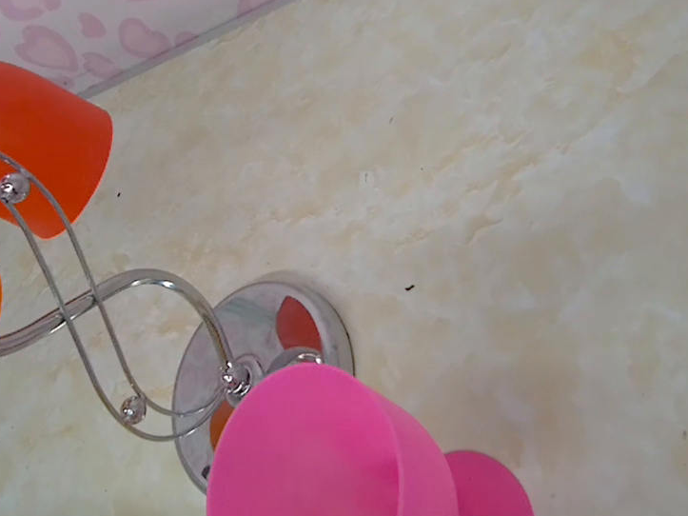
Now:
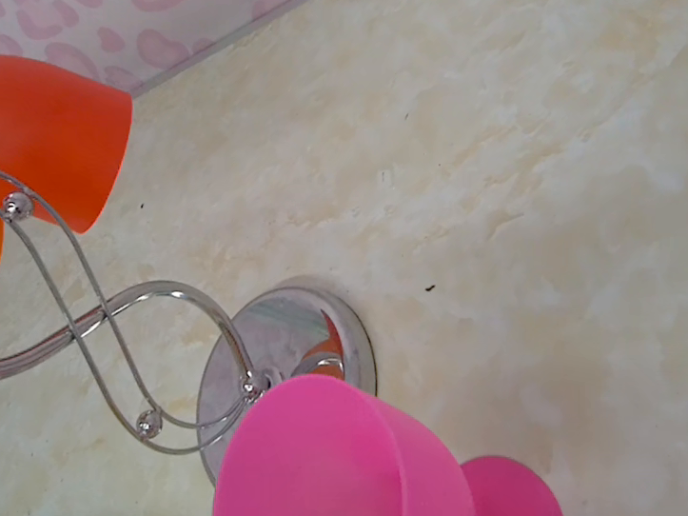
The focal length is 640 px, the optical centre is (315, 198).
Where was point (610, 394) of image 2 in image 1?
[580, 394]
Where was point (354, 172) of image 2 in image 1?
[337, 172]
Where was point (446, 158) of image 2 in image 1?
[429, 163]
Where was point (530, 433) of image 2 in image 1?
[502, 430]
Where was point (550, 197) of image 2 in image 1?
[528, 205]
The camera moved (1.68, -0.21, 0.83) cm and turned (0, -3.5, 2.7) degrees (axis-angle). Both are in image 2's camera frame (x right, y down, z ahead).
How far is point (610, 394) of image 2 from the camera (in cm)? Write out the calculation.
Same point in image 1: (580, 394)
Lens distortion: small, but non-square pixels can throw off triangulation
Estimated depth: about 32.7 cm
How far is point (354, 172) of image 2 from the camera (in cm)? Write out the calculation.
Same point in image 1: (337, 172)
Lens distortion: small
Corrected for the turn = (337, 172) rotated by (0, 3.5, -2.7) degrees = (375, 170)
Shift in x = 375 - 354 = 21 px
Pixels from centre = 375 - 315 = 60 px
Depth = (focal length * move right - pixels from centre * move ahead) / shift = (640 * 1.68 - 60 * 0.83) / 21 = (1075.2 - 49.8) / 21 = 1025.4 / 21 = 48.8 cm
